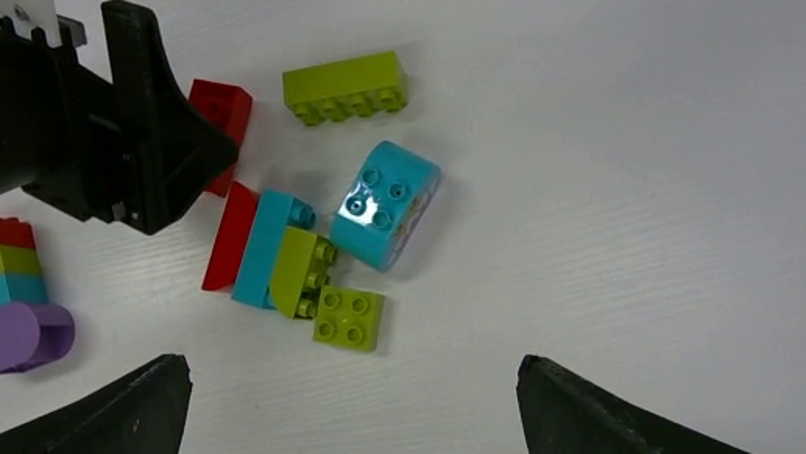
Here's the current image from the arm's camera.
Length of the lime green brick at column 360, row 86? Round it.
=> 0.07 m
